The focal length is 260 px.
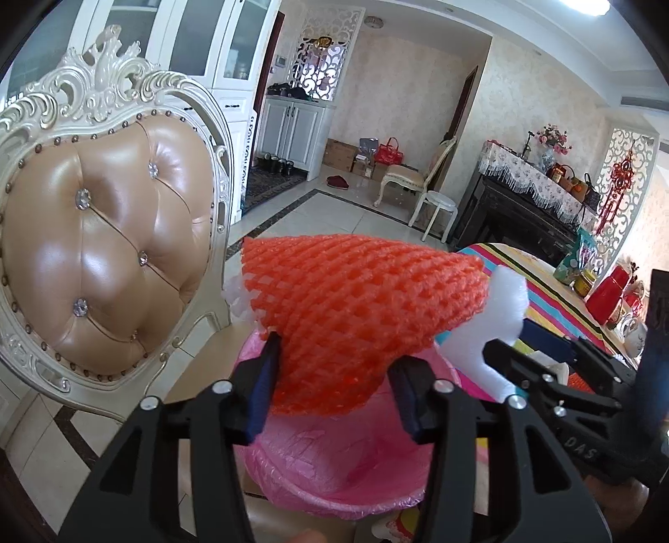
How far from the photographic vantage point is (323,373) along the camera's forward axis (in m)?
0.101

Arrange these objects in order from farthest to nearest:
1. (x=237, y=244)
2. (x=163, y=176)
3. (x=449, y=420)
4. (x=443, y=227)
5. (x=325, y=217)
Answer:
(x=443, y=227), (x=325, y=217), (x=237, y=244), (x=163, y=176), (x=449, y=420)

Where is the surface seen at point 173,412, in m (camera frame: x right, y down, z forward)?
(-0.055, 0.048, 0.067)

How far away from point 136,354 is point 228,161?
40.5 cm

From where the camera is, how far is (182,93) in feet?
0.996

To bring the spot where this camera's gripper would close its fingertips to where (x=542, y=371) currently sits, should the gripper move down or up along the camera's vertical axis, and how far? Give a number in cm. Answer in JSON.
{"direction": "down", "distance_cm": 1.9}

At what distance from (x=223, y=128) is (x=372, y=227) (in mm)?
2090

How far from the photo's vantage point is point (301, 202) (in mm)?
2458

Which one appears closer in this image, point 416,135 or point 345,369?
point 345,369

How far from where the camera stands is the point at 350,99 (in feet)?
11.157

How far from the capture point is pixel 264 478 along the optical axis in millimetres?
139

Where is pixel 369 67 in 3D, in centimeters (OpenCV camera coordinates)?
(55.6, -321.3, 300.7)

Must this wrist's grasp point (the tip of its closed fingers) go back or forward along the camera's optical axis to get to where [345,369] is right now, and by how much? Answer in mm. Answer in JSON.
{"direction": "back", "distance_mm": 30}

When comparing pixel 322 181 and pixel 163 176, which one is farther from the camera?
pixel 322 181

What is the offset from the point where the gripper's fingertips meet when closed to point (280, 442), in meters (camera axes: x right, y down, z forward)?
(-0.080, 0.220, 0.195)

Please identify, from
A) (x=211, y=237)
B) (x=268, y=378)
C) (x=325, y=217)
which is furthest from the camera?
(x=325, y=217)

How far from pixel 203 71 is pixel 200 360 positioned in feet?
4.200

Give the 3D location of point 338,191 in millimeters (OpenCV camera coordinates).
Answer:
(64, -993, 2961)

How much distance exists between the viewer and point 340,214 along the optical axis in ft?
8.086

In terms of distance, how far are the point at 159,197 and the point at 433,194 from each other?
254.2cm

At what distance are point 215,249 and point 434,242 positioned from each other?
2394 millimetres

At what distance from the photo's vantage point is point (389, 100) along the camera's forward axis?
322.7 centimetres

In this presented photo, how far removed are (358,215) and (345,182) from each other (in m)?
0.832

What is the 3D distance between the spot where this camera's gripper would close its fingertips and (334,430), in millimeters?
307

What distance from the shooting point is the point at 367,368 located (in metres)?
0.100

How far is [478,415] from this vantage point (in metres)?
0.065

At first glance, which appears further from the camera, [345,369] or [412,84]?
[412,84]
